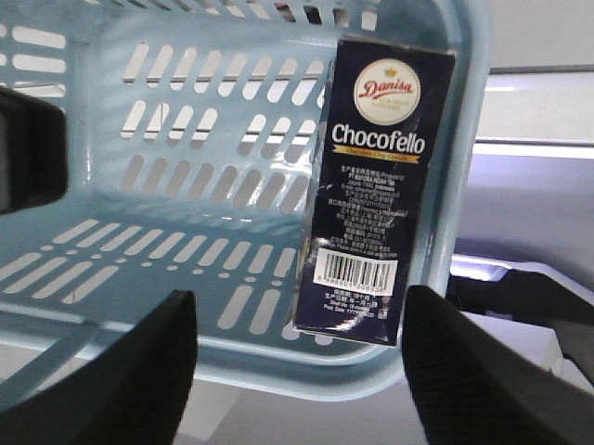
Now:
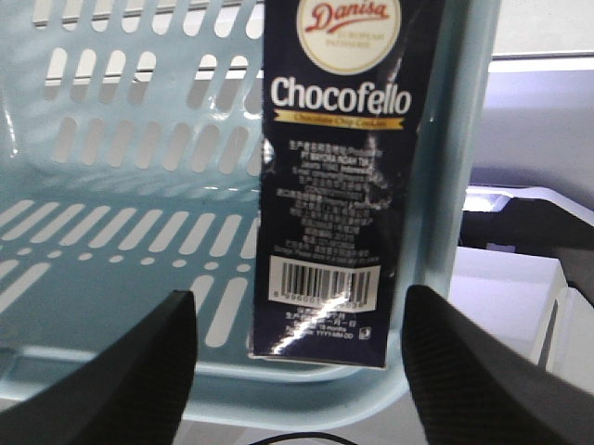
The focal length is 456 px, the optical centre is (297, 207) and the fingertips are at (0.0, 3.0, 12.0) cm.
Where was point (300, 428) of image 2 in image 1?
[324, 396]
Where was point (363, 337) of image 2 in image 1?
[381, 317]
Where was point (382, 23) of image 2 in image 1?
[408, 95]
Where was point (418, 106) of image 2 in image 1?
[429, 149]
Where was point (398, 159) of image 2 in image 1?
[414, 183]
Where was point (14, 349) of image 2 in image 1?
[97, 322]
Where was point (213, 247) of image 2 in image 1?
[250, 266]
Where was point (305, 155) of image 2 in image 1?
[351, 175]
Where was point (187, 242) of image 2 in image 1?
[229, 261]
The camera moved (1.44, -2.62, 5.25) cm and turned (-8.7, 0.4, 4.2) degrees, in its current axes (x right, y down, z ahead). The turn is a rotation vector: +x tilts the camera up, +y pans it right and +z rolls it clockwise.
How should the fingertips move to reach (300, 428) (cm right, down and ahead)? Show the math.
Match in image 1: (324, 396)
Lens distortion: small
With the camera's turn undone = (324, 396) rotated by (8.7, -0.4, -4.2) degrees = (330, 317)
Disparity in y = 317 − 428 = -111 px
Pixels from centre = 317 − 207 = 110 px
Depth = (focal length × move down − pixels from centre × move ahead) / disparity = (456 × (-2.62) − 110 × 5.25) / (-111) = (-1194.72 − 577.5) / (-111) = -1772.22 / (-111) = 16.0 cm
Right of the camera = (x − centre x) × depth / focal length = (300 − 297) × 16.0 / 456 = 0.1 cm
Down from the camera = (y − centre y) × depth / focal length = (428 − 207) × 16.0 / 456 = 7.8 cm
From the fingertips = (right, down, depth) − fingertips = (0.1, 7.8, 16.0) − (0.0, 3.0, 12.0) = (0.1, 4.8, 4.0) cm
If I closed now, would that point be between the fingertips? no
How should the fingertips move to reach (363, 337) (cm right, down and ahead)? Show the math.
Match in image 1: (381, 317)
Lens distortion: small
With the camera's turn undone = (381, 317) rotated by (8.7, -0.4, -4.2) degrees = (381, 240)
Disparity in y = 240 − 337 = -97 px
Pixels from centre = 240 − 207 = 33 px
Depth = (focal length × move down − pixels from centre × move ahead) / disparity = (456 × (-2.62) − 33 × 5.25) / (-97) = (-1194.72 − 173.25) / (-97) = -1367.97 / (-97) = 14.1 cm
Right of the camera = (x − centre x) × depth / focal length = (363 − 297) × 14.1 / 456 = 2.0 cm
Down from the camera = (y − centre y) × depth / focal length = (337 − 207) × 14.1 / 456 = 4.0 cm
From the fingertips = (right, down, depth) − fingertips = (2.0, 4.0, 14.1) − (0.0, 3.0, 12.0) = (2.0, 1.0, 2.1) cm
If I closed now, would that point be between the fingertips? maybe
